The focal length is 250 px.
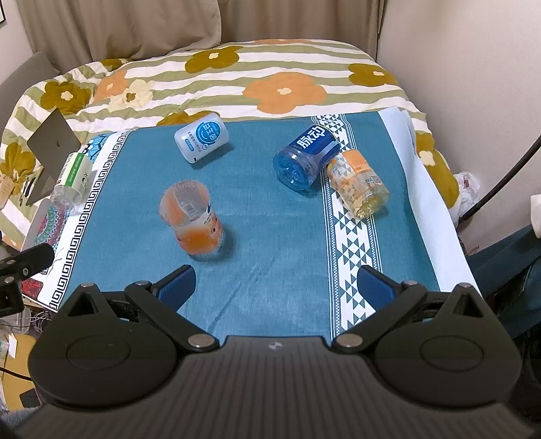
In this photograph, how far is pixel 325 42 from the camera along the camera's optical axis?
3.712 feet

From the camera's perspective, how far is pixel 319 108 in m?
0.775

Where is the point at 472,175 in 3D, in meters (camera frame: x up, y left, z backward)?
(0.110, -0.679, -0.660)

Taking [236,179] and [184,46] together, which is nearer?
[236,179]

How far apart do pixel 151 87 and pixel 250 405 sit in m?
1.219

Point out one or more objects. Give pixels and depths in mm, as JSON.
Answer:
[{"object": "orange cup", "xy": [192, 221], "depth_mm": 251}, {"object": "yellow-orange jar", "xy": [358, 184], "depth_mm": 305}]

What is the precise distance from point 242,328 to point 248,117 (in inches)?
26.18

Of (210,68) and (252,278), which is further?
(210,68)

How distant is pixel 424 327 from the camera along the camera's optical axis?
5.4 cm

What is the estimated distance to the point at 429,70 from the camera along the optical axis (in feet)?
2.573

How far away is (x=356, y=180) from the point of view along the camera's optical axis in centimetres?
30.8

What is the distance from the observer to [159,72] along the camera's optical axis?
3.293ft

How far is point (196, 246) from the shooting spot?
28.5cm

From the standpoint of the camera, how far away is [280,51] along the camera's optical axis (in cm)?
101.8

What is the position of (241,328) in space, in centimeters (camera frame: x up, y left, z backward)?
(-13.8, 3.6, -26.4)

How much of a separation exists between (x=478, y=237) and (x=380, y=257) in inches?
26.01

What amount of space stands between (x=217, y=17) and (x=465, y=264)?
137.7 cm

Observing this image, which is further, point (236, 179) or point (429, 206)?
point (236, 179)
